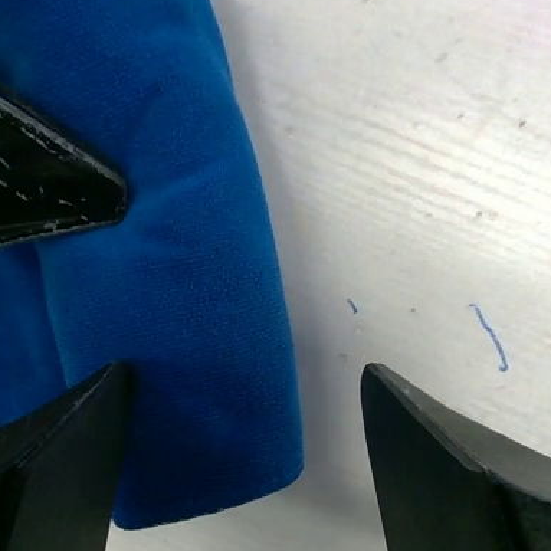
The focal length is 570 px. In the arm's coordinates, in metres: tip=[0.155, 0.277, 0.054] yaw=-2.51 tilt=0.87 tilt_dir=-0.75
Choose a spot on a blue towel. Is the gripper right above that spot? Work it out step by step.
Blue towel: pixel (105, 41)
Going straight down, the gripper lands at: (245, 377)
Gap right in the picture ≈ -0.033 m
Gap up in the picture ≈ 0.085 m
Picture right, in the arm's axes = (cos(yaw), sin(yaw)) = (cos(-2.51), sin(-2.51)) = (-0.807, -0.590)
Picture up, in the arm's axes = (-sin(yaw), cos(yaw)) = (0.590, -0.807)
Move = gap right × picture right + gap up × picture up = -0.033 × (-0.807, -0.590) + 0.085 × (0.590, -0.807) = (0.077, -0.049) m
Target = tip + move = (0.155, 0.277) + (0.077, -0.049) = (0.232, 0.228) m
Length of the move = √(0.077² + (-0.049)²) = 0.091 m
Lined up (within 0.02 m)? 0.091 ≥ 0.02, so no
